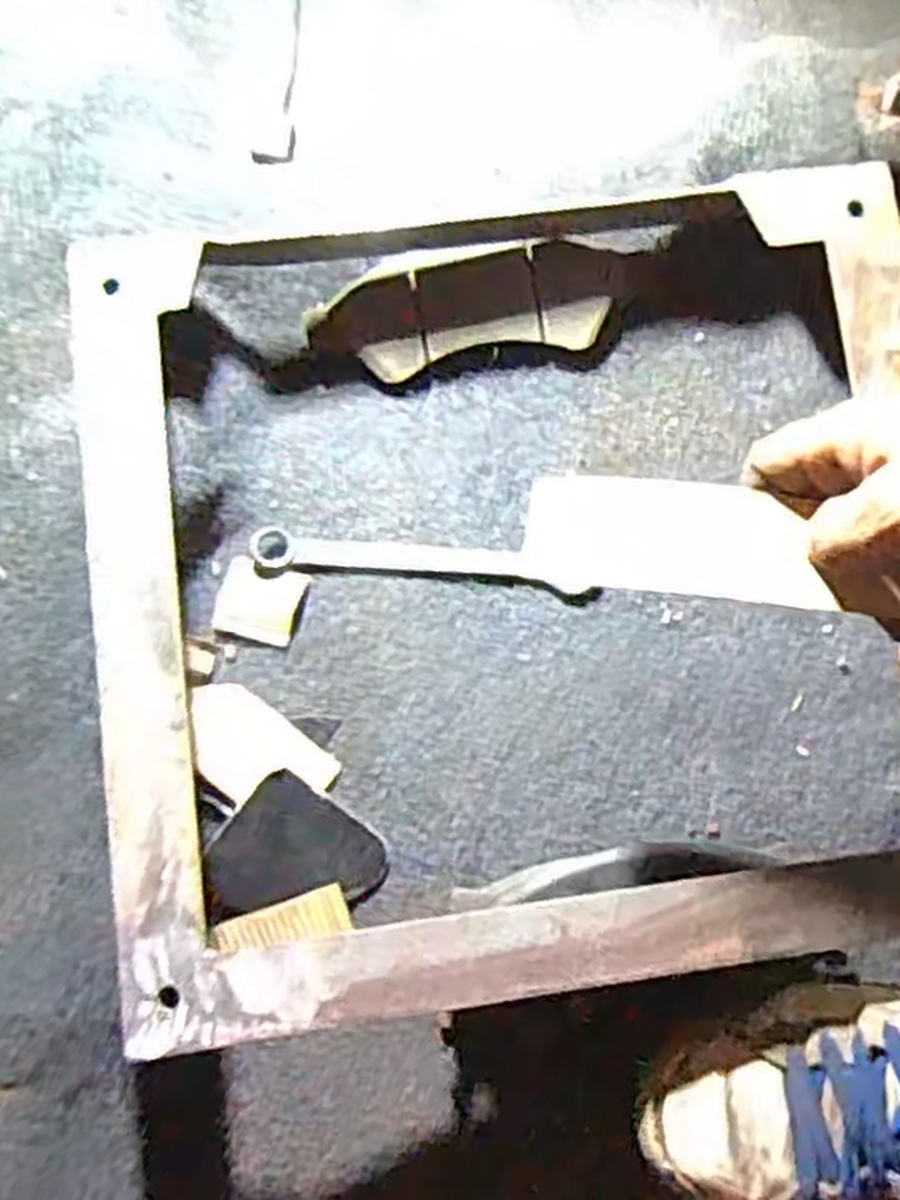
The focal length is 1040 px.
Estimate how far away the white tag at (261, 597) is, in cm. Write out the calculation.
Endpoints: (217, 591), (299, 615)
Physical size ≈ 4.4 cm
Size in the image = √((299 - 217)² + (615 - 591)²) = 85 px
Depth = focal length · physical size / size in the image = 1040 · 4.4 / 85 = 53.8 cm
